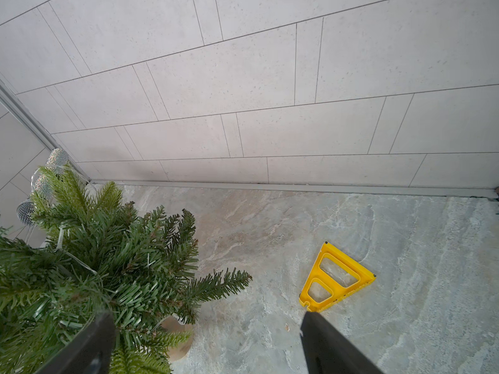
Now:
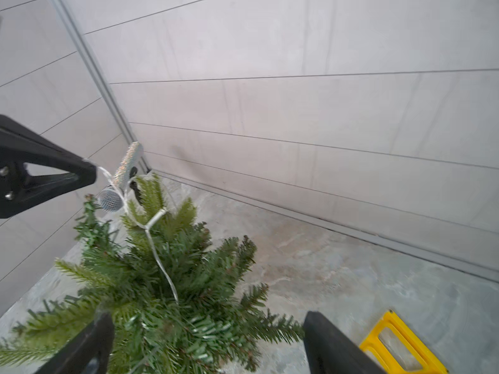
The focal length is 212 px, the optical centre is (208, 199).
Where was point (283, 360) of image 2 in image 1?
[246, 318]
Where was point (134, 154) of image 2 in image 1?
[57, 160]
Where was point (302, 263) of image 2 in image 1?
[249, 226]
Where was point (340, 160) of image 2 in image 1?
[259, 122]
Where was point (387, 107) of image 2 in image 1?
[280, 61]
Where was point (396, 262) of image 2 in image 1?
[325, 201]
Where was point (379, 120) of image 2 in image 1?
[278, 75]
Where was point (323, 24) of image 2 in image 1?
out of view
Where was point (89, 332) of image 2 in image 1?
on the gripper
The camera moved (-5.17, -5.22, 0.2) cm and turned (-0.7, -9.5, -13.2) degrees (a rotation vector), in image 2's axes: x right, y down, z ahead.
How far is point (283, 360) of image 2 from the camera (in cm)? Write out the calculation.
In image 1: (246, 318)
Lens distortion: small, but non-square pixels can throw off triangulation
Estimated depth ≈ 39.0 cm
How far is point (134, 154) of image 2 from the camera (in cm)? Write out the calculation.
In image 1: (57, 160)
Lens distortion: small
Without the rotation = (57, 160) rotated by (0.7, 9.5, 13.2) degrees = (116, 134)
Parallax in y = 134 − 154 = -20 px
Pixels from centre = 134 − 199 = -65 px
Depth = (focal length × move down − pixels from centre × move ahead) ÷ parallax = (212 × (-5.22) − (-65) × 0.2) ÷ (-20) = (-1106.64 − (-13)) ÷ (-20) = -1093.64 ÷ (-20) = 54.7 cm
